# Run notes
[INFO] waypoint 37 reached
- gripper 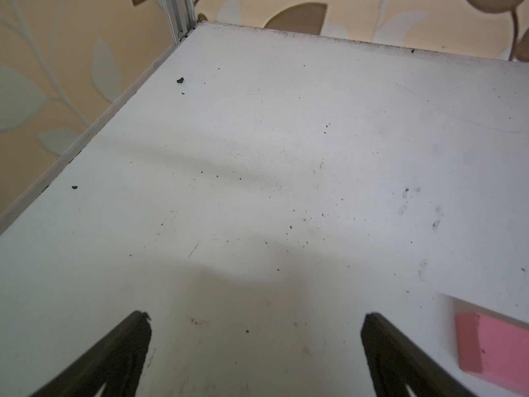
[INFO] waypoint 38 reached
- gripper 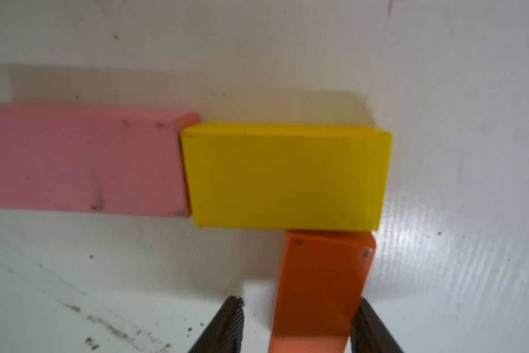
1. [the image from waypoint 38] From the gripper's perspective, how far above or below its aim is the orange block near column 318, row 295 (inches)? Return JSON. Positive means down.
{"down_in": -0.7}
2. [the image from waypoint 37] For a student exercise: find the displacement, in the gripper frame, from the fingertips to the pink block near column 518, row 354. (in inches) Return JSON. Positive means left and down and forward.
{"left_in": -5.4, "down_in": 1.3, "forward_in": 0.2}
